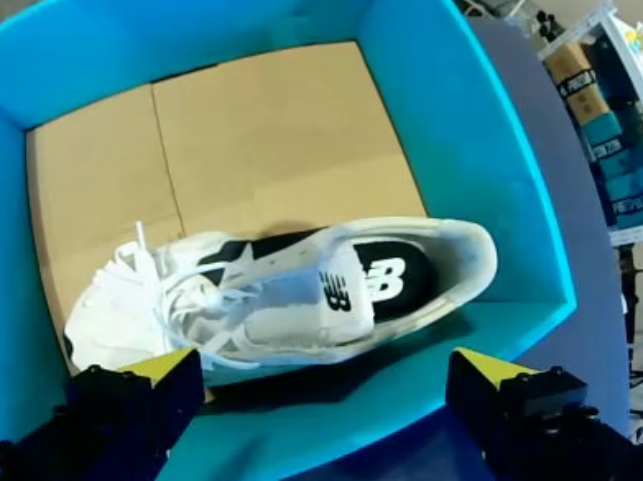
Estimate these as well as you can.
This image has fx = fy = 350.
the tongue at 316,304 - width: 4 centimetres
farthest of the black insole at 400,274 and the shoe at 277,304: The black insole
the box at 178,13 distance from lens: 21 centimetres
point-to-point distance the black insole at 400,274–the tongue at 316,304: 9 centimetres
the tongue at 316,304 real-world length: 7 centimetres
depth to the tongue at 316,304: 18 centimetres
